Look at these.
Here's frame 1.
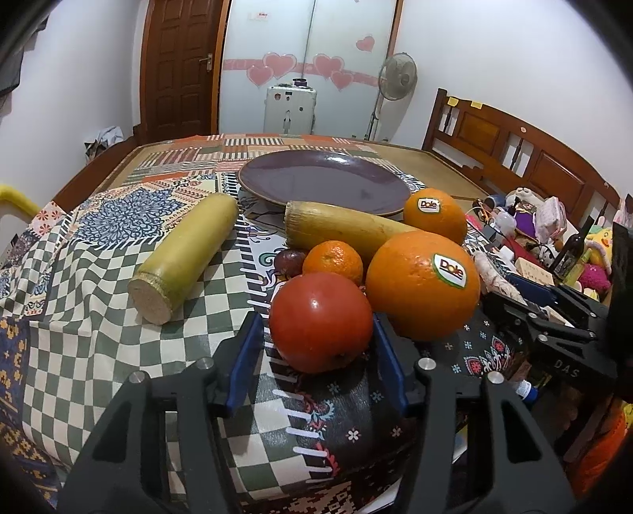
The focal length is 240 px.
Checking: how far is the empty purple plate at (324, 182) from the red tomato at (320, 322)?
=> 0.223 meters
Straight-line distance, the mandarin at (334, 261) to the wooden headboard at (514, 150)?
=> 1.467 meters
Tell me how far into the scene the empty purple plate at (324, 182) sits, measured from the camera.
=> 0.282 meters
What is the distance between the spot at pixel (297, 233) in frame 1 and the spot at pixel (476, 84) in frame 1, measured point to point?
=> 1.716 meters
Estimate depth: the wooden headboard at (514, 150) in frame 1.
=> 0.925 meters
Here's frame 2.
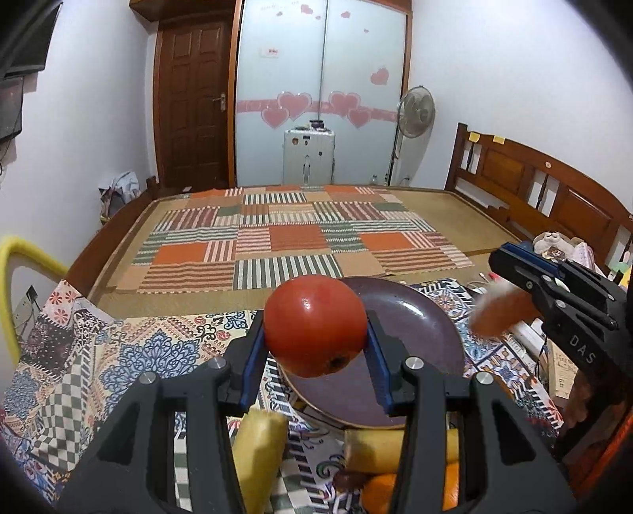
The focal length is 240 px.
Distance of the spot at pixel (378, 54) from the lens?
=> 1.559 meters
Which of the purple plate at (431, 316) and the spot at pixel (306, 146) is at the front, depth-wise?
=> The purple plate at (431, 316)
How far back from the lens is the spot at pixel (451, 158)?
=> 1.452 meters
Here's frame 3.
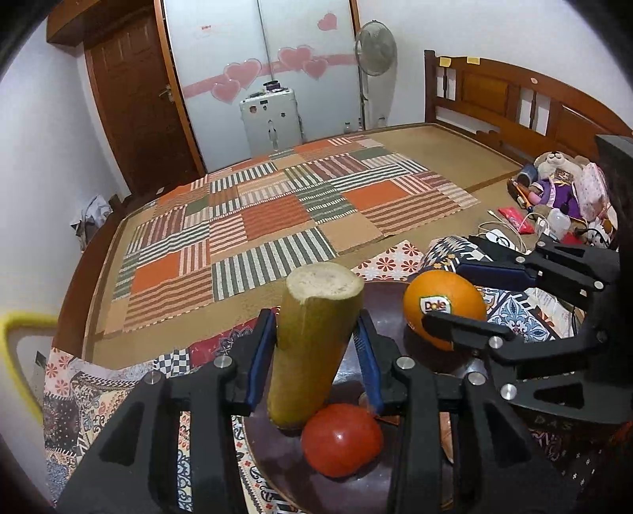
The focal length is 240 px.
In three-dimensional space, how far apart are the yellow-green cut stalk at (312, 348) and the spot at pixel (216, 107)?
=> 1.958 meters
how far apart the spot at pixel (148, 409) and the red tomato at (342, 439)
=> 0.093 meters
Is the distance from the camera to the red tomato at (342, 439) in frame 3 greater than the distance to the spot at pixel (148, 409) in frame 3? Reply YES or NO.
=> YES
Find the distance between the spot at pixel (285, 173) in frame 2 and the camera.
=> 1.701 meters
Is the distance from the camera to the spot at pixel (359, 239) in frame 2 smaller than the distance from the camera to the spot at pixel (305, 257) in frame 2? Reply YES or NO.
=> NO
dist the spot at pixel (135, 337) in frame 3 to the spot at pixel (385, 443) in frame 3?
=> 0.573 meters
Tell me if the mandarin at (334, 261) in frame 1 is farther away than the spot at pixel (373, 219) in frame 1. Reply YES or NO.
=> NO
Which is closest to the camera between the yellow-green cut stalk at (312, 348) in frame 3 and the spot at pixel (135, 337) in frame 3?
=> The yellow-green cut stalk at (312, 348) in frame 3
